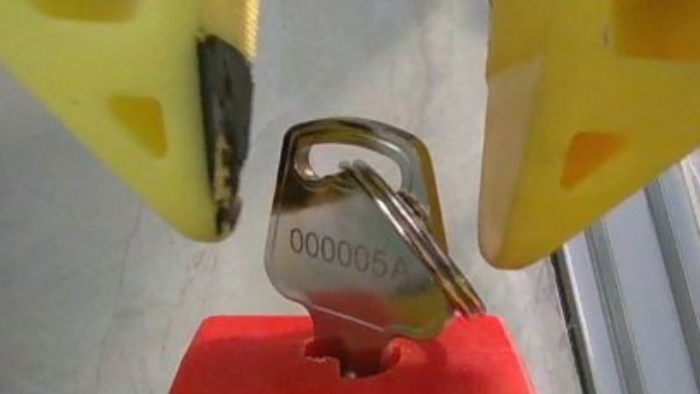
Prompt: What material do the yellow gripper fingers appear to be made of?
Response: They appear to be made of plastic or a similar moulded material.

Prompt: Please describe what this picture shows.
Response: The picture shows a silver key with a split ring through its head, inserted upright in a slot in a red object.

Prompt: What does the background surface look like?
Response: The background is a plain grey surface with some faint marks.

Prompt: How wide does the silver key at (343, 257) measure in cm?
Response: 2.0 cm

